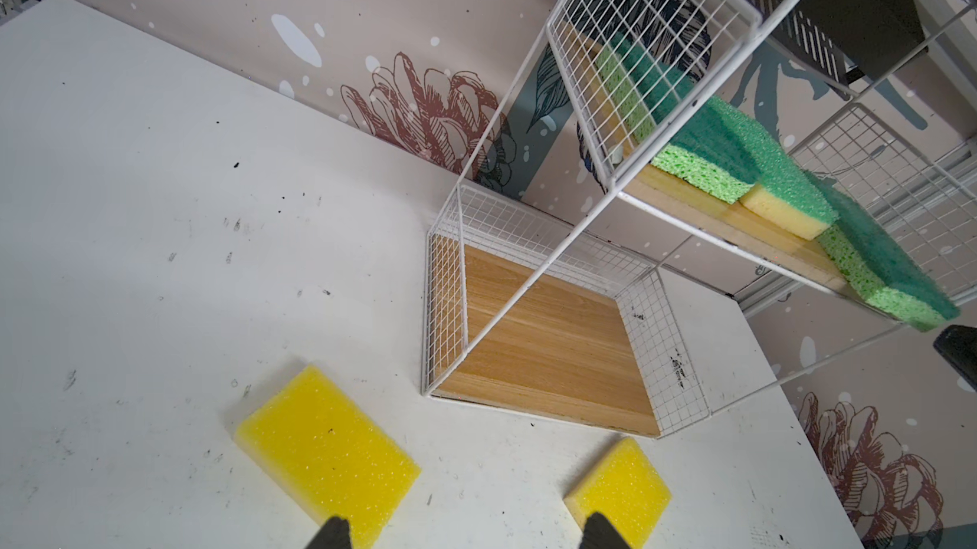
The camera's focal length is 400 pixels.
If the photo is flipped horizontally, on which side of the bright yellow foam sponge at pixel (334,461) would the green sponge at pixel (873,262) appear: right or left?
Answer: Left.
From the camera's view, which side of the bright yellow foam sponge at pixel (334,461), left or right, is nearer to the gripper?
Answer: Right.
If the gripper ignored the item closer to the image's bottom edge, which of the bright yellow foam sponge at pixel (334,461) or the green sponge at pixel (873,262) would it pick?
Answer: The green sponge.
In standard image coordinates, is the x value of the green sponge at pixel (873,262) greater than half the image width?
Answer: Yes.
